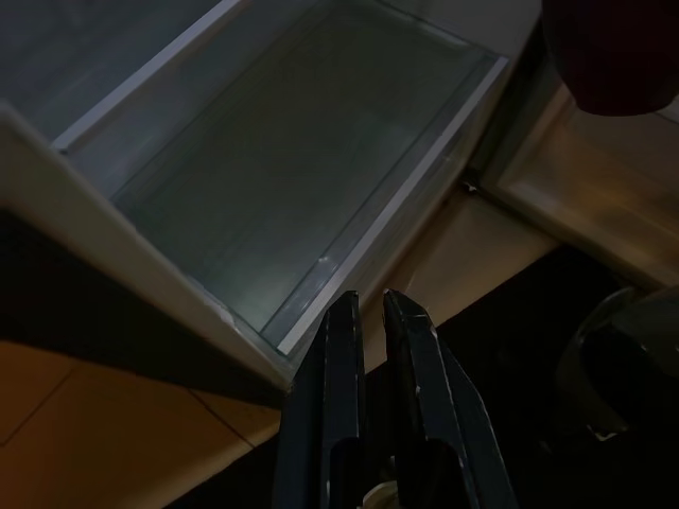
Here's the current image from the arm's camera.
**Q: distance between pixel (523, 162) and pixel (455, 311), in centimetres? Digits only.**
25

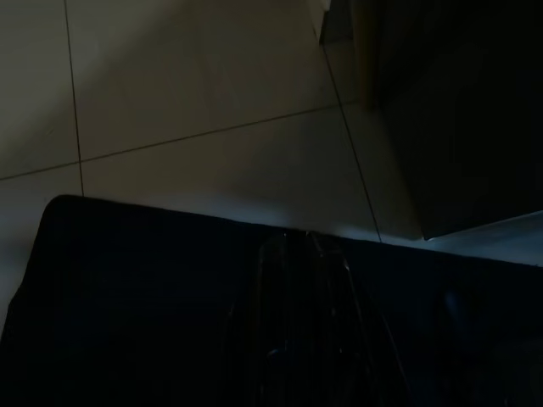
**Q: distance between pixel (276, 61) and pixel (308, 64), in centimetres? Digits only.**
8

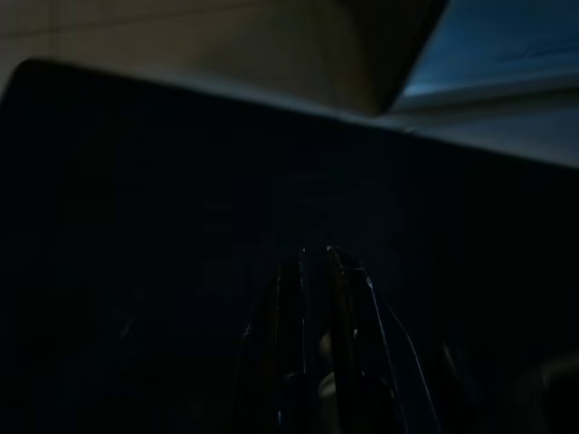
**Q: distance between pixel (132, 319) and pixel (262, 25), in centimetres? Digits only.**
67

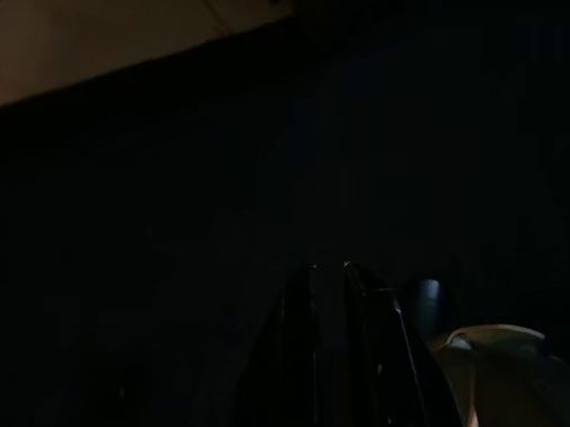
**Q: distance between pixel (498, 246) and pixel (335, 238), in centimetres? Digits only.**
21

